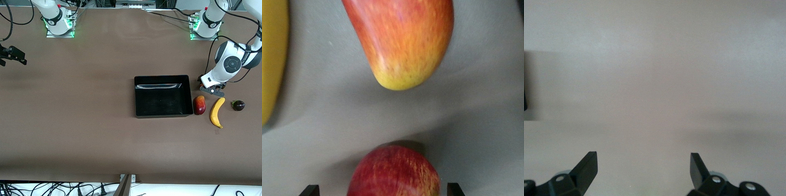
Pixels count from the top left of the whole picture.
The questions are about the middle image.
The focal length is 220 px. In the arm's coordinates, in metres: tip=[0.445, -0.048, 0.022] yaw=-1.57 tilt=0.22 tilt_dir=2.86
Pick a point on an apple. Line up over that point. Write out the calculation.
Apple: pixel (391, 194)
Spot straight below the gripper: (384, 188)
Error right in the picture: about 0.008 m
Error up in the picture: about 0.016 m (measured parallel to the ground, though from here the point appears below the landing spot)
Picture right, in the arm's axes = (cos(yaw), sin(yaw)) = (cos(-1.57), sin(-1.57)) = (0.001, -1.000)
Picture up, in the arm's axes = (-sin(yaw), cos(yaw)) = (1.000, 0.001)
Move = error right * picture right + error up * picture up = 0.008 * (0.001, -1.000) + 0.016 * (1.000, 0.001) = (0.016, -0.008) m
Target = tip + move = (0.445, -0.048) + (0.016, -0.008) = (0.461, -0.056) m
Length of the move = sqrt(0.016^2 + (-0.008)^2) = 0.018 m
Already lined up (within 0.02 m)? 0.018 < 0.02, so yes
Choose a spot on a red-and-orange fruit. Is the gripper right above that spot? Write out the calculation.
Red-and-orange fruit: pixel (399, 24)
Spot straight below the gripper: (384, 188)
Error right in the picture: about 0.014 m
Error up in the picture: about 0.116 m
Picture right, in the arm's axes = (cos(yaw), sin(yaw)) = (cos(-1.57), sin(-1.57)) = (0.001, -1.000)
Picture up, in the arm's axes = (-sin(yaw), cos(yaw)) = (1.000, 0.001)
Move = error right * picture right + error up * picture up = 0.014 * (0.001, -1.000) + 0.116 * (1.000, 0.001) = (0.116, -0.014) m
Target = tip + move = (0.445, -0.048) + (0.116, -0.014) = (0.561, -0.062) m
Length of the move = sqrt(0.116^2 + (-0.014)^2) = 0.117 m
Lined up (within 0.02 m)? 0.117 >= 0.02, so no
